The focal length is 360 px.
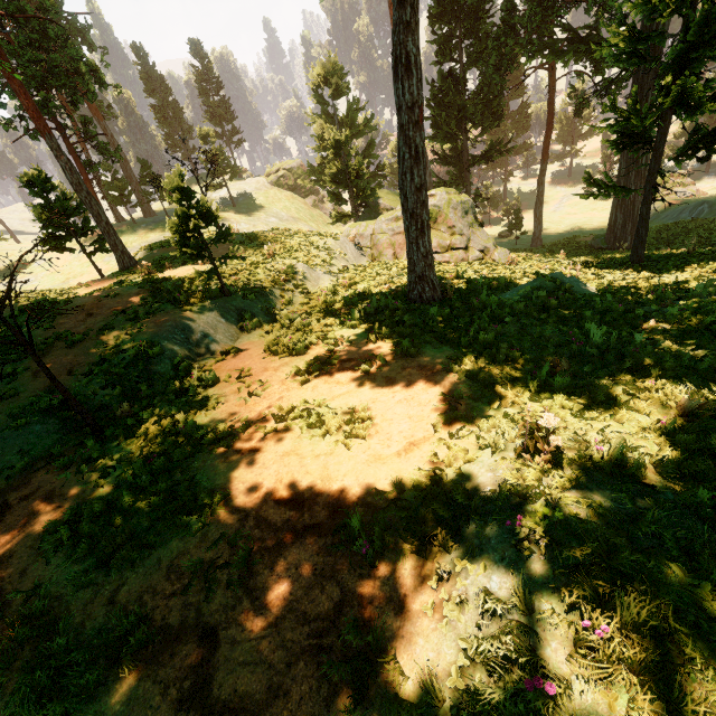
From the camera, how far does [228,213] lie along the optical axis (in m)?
43.6

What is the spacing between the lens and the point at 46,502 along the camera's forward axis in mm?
5633

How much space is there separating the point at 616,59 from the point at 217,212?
51.4 ft

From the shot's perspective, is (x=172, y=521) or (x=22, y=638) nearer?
(x=22, y=638)

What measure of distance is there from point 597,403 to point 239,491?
17.7ft

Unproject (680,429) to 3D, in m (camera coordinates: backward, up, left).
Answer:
(-4.43, -0.88, -3.99)

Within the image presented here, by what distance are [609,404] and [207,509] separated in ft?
19.4

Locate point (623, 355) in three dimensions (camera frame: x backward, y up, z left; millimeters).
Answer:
(-6316, 49, -4688)

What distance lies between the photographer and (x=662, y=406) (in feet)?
15.8

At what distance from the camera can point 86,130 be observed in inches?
1091

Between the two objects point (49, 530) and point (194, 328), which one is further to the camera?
point (194, 328)

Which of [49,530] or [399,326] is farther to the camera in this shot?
[399,326]

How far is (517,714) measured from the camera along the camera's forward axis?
2.30 metres

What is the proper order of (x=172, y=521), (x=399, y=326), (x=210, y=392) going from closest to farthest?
(x=172, y=521) → (x=210, y=392) → (x=399, y=326)

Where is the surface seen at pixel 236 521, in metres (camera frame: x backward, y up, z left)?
(-4.83, -2.21, 1.64)

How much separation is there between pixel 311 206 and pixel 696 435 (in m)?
55.3

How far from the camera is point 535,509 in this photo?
11.4ft

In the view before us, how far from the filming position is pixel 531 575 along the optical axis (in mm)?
2994

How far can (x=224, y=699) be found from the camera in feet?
10.4

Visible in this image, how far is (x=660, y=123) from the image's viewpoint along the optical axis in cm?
1223

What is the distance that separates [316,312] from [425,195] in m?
4.71

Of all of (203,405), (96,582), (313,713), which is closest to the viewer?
(313,713)

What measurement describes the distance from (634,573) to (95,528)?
20.3 feet
